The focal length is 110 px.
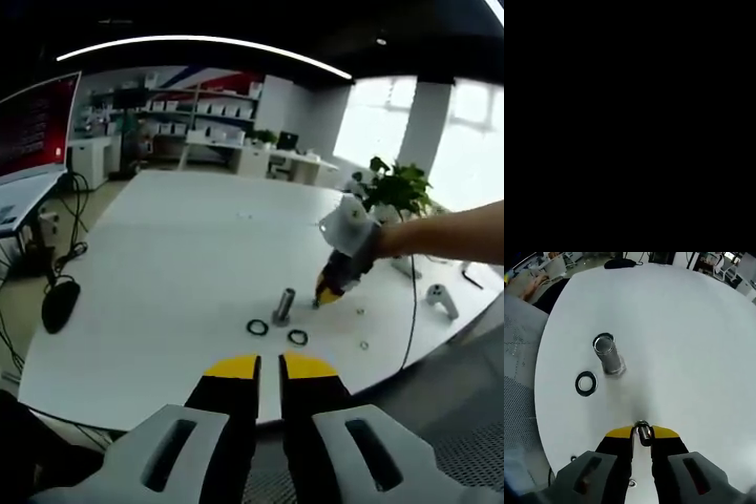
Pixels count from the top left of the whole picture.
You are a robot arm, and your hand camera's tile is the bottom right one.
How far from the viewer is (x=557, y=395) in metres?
0.150

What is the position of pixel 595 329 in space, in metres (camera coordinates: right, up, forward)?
(-0.061, 0.084, 0.173)

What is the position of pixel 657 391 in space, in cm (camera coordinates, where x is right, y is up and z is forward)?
(3.7, -1.9, 14.7)

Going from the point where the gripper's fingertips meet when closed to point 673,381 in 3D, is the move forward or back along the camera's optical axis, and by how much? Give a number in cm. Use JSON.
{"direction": "forward", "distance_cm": 2.4}

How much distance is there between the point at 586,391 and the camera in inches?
5.86

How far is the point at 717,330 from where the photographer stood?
172 mm

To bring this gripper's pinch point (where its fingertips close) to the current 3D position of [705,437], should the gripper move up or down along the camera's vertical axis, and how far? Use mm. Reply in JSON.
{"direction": "down", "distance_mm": 41}

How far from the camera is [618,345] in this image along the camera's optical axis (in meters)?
0.164

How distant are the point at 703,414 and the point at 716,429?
4.5 centimetres

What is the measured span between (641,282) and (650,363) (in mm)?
231

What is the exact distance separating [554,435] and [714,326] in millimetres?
380

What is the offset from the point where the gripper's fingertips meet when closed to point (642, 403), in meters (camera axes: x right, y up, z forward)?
(-0.003, 0.022, 0.019)

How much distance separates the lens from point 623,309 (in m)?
0.183

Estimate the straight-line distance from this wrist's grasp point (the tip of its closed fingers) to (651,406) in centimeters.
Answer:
2.6

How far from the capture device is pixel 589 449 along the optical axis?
0.431ft

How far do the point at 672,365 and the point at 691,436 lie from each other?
0.113m

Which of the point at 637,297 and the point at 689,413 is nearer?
the point at 689,413

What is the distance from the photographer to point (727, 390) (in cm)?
14.3

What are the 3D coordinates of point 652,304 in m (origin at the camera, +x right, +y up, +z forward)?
(0.043, 0.147, 0.185)

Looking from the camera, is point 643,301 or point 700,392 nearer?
point 700,392

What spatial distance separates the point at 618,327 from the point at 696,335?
0.465 feet

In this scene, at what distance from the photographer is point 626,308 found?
0.599 feet

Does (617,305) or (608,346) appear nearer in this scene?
(608,346)

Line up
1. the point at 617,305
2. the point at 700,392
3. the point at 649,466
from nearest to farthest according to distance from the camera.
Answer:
the point at 649,466 < the point at 700,392 < the point at 617,305

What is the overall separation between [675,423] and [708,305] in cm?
30.2

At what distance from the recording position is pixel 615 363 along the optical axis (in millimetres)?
119

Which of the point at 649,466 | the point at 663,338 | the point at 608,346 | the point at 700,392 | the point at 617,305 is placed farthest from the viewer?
the point at 617,305
